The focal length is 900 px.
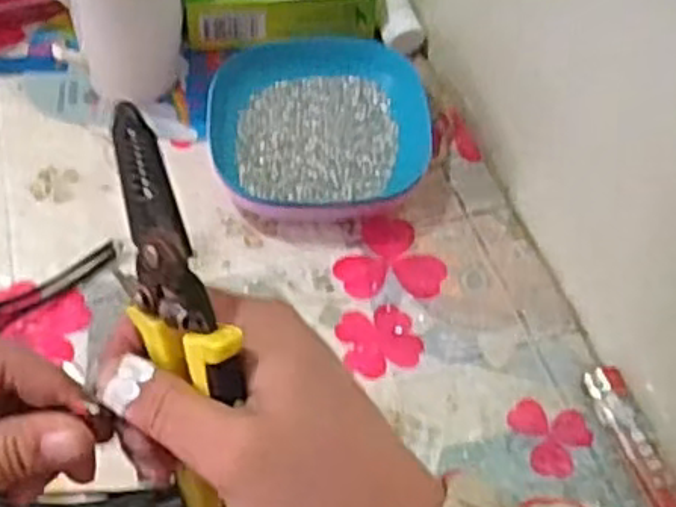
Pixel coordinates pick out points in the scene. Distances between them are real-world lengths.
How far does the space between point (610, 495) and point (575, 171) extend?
0.564 ft

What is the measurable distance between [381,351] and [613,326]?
0.416ft

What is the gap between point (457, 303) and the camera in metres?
0.549

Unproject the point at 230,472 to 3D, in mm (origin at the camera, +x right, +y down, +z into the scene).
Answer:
(-32, 63, 268)

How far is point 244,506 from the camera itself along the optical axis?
0.266m

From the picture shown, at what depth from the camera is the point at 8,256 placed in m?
0.534

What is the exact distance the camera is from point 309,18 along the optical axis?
2.069 feet

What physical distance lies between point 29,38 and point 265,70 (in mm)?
186

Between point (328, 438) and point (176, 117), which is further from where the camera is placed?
point (176, 117)

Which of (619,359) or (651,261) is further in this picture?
(619,359)

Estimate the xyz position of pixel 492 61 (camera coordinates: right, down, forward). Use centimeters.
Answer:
(9.7, -12.3, 58.2)

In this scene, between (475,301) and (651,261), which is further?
(475,301)

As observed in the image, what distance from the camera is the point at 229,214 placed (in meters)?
0.564

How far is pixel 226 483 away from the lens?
26.8 centimetres

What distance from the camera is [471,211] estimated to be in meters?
0.588

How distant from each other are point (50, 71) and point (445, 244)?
0.304 meters

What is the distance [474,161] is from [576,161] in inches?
3.75

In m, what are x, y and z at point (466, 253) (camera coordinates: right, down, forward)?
(0.077, -0.001, 0.570)

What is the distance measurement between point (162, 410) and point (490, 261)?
324 mm

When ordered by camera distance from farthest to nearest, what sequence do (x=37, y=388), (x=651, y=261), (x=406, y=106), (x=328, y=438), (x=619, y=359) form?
1. (x=406, y=106)
2. (x=619, y=359)
3. (x=651, y=261)
4. (x=37, y=388)
5. (x=328, y=438)

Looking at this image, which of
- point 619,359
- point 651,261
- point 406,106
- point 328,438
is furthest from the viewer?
point 406,106

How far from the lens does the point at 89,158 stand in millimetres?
582

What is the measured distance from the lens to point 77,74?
0.621 metres
